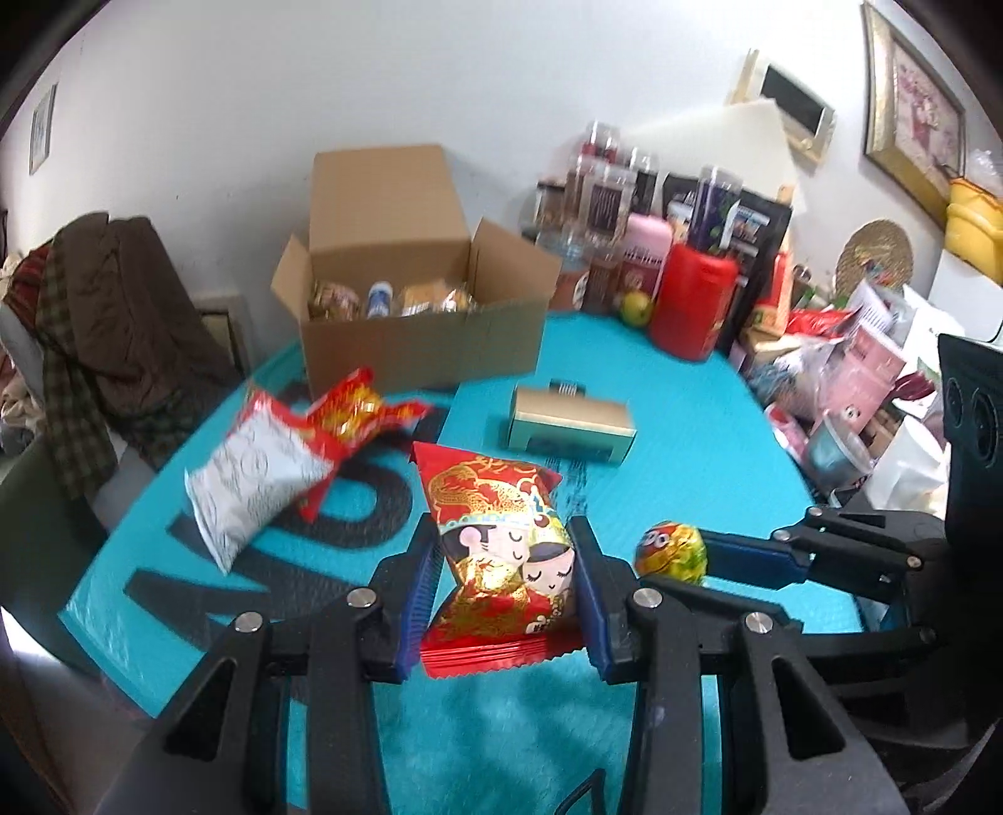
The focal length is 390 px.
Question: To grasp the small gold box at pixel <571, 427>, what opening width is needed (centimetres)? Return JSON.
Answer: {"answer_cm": 5.3}

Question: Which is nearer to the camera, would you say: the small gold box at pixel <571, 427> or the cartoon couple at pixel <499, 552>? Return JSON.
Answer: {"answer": "cartoon couple"}

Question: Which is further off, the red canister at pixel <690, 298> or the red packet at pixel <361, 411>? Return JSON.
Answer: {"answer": "red canister"}

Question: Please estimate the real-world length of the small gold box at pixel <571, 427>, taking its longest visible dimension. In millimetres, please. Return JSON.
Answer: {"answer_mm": 102}

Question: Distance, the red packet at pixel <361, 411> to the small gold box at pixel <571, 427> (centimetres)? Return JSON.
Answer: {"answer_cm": 16.2}

